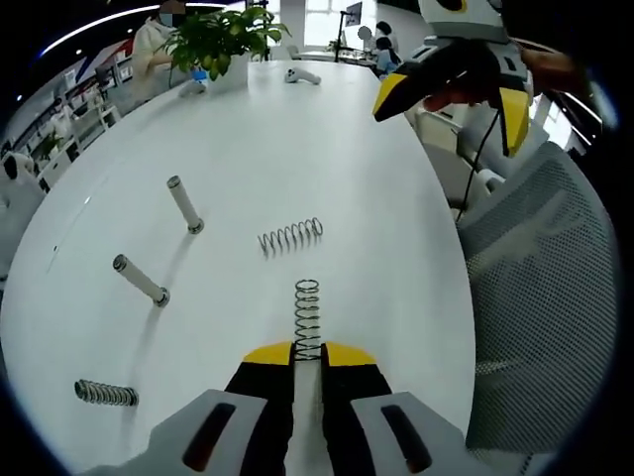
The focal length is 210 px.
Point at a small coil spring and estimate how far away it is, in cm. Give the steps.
Position in the image: (309, 228)
Opposite edges: (262, 246), (321, 225)
Span in the image = √((321 − 262)² + (246 − 225)²) = 63 px
Physical span ≈ 5.6 cm
Distance from the camera = focal length × physical span ÷ span in the image = 210 × 5.6 ÷ 63 = 18.7 cm
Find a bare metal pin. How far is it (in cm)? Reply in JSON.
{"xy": [194, 222], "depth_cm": 17.1}
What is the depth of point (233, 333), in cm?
13.0
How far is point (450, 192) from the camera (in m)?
0.674
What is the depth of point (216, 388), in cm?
10.6
